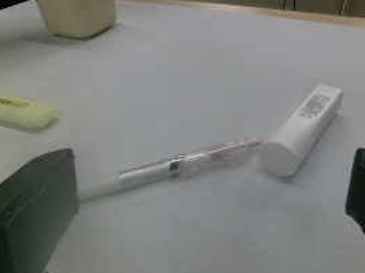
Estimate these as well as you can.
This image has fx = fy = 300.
the white tube at <304, 127> grip opening: 24 mm
the white tube at <304, 127> depth: 186 mm
